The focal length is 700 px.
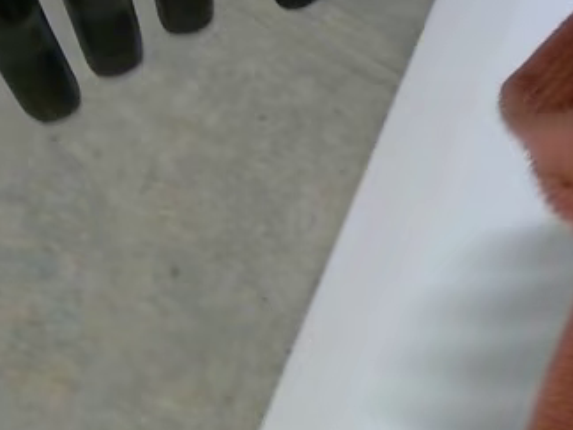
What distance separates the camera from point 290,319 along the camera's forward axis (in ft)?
1.657

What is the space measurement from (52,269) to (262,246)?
0.146 m

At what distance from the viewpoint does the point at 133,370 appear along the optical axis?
0.475 m

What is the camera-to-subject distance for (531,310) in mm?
230

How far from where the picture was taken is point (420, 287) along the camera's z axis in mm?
326

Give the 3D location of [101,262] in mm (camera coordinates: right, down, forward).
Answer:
(-126, 33, 479)

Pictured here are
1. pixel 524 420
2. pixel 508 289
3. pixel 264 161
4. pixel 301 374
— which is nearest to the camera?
pixel 524 420

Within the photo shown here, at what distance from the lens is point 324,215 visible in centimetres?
52.2

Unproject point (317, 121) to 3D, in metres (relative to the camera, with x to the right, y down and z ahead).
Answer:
(0.024, -0.070, 0.531)

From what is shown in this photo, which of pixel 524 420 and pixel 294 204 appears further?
pixel 294 204

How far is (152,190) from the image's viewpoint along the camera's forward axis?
493 millimetres

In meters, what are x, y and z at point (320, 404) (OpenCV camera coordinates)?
(0.019, 0.107, 0.386)

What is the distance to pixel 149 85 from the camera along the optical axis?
501 millimetres

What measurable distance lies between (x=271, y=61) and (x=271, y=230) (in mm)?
127

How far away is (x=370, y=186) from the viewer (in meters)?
0.496

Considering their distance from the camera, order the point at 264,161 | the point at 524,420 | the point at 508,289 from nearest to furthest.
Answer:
the point at 524,420 < the point at 508,289 < the point at 264,161

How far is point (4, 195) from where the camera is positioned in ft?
1.537

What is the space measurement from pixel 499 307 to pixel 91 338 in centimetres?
30.9

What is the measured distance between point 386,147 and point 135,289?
0.205m

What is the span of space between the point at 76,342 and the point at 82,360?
0.041ft

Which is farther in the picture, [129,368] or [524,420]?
[129,368]

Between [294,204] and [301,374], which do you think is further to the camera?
[294,204]

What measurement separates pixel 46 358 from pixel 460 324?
0.303 metres
